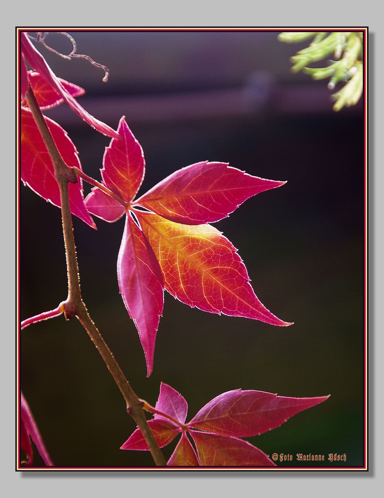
Question: Out of the green foliage sprig at pixel x=336, y=67 and the thin brown stem at pixel x=73, y=284, which one is the farther away? Tell me briefly.
Answer: Farther: the green foliage sprig

Question: Please check if the red autumn leaf at pixel x=176, y=241's width goes beyond 200 mm. (yes/no)
Answer: no

